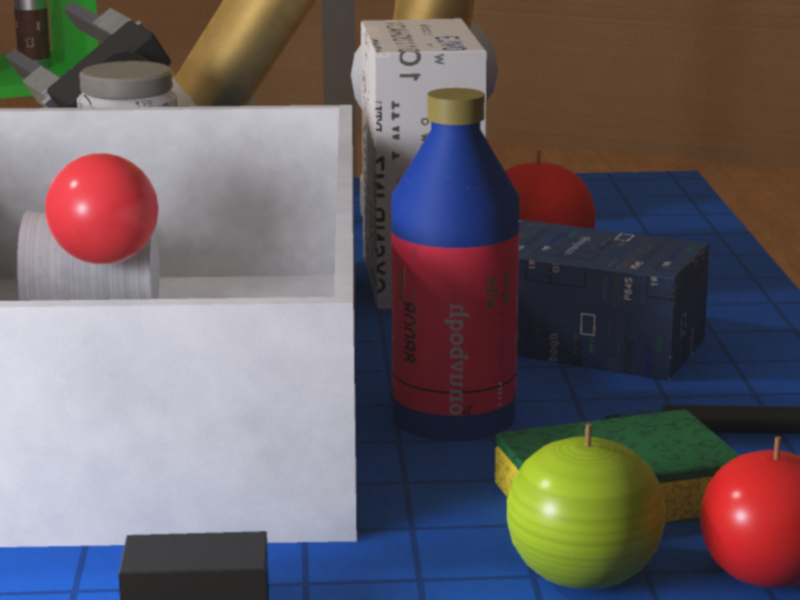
**Question:** Estimate the camera's range to the ball @ <101, 208>.
**Answer:** I'd estimate 1.011 m.

**Question:** I'm wondering how far the box @ <610, 299> is from the ball @ <101, 208>.
**Answer:** approx 0.301 m

**Question:** What's the depth to the bottle @ <454, 280>?
**Answer:** Somewhere near 0.909 m.

